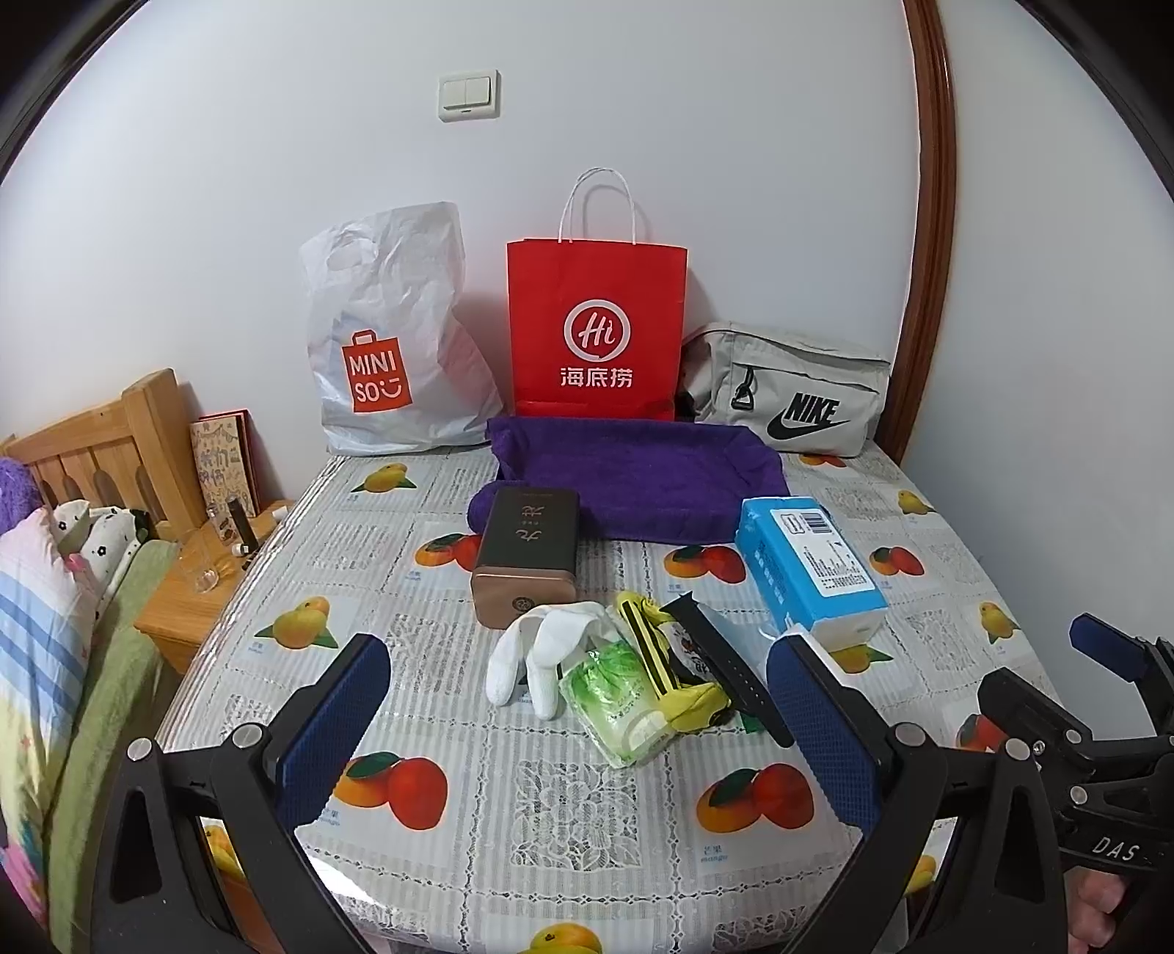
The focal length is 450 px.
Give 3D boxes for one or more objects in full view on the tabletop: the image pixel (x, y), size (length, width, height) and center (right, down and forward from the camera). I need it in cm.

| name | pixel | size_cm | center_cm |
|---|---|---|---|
| green tissue packet | [610, 692] | [7.5, 5.2, 4.3] | [1.9, 15.6, 27.0] |
| white glove | [545, 638] | [8.5, 5.3, 6.5] | [-2.5, 12.8, 29.0] |

